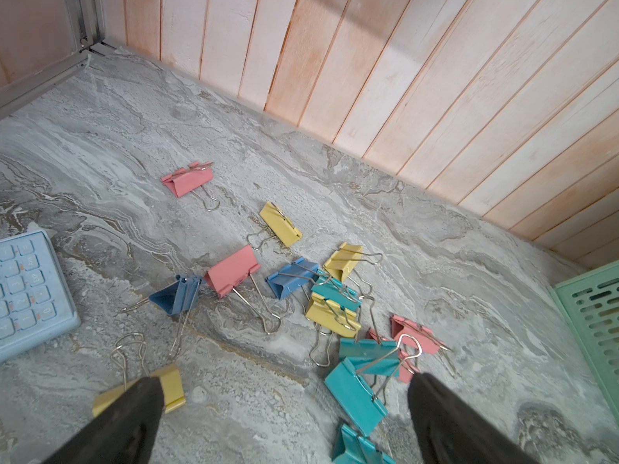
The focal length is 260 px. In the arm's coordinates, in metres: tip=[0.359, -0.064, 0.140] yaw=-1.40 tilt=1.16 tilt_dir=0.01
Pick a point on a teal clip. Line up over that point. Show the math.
Teal clip: at (355, 450)
Where the gripper would land: (224, 418)
Gap right in the image ≈ 0.099 m
Gap up in the image ≈ -0.017 m
Image right, in the arm's axes = (cos(yaw), sin(yaw)) = (cos(-1.40), sin(-1.40)) = (0.170, -0.985)
Image up, in the arm's axes = (-sin(yaw), cos(yaw)) = (0.985, 0.170)
Move = gap right × image right + gap up × image up = 0.099 × (0.170, -0.985) + (-0.017) × (0.985, 0.170) = (0.000, -0.100) m
Goal = tip + move = (0.359, -0.064) + (0.000, -0.100) = (0.359, -0.164) m
Distance to move = √(0.000² + (-0.100)²) = 0.100 m
Lined up to begin with (within 0.02 m)? 0.100 ≥ 0.02, so no
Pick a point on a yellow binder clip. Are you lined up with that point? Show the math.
Yellow binder clip: at (277, 221)
Where the gripper would land: (224, 418)
Gap right in the image ≈ 0.032 m
Gap up in the image ≈ 0.173 m
Image right, in the arm's axes = (cos(yaw), sin(yaw)) = (cos(-1.40), sin(-1.40)) = (0.170, -0.985)
Image up, in the arm's axes = (-sin(yaw), cos(yaw)) = (0.985, 0.170)
Move = gap right × image right + gap up × image up = 0.032 × (0.170, -0.985) + 0.173 × (0.985, 0.170) = (0.176, -0.002) m
Goal = tip + move = (0.359, -0.064) + (0.176, -0.002) = (0.535, -0.066) m
Distance to move = √(0.176² + (-0.002)²) = 0.176 m
Lined up (within 0.02 m)? 0.176 ≥ 0.02, so no
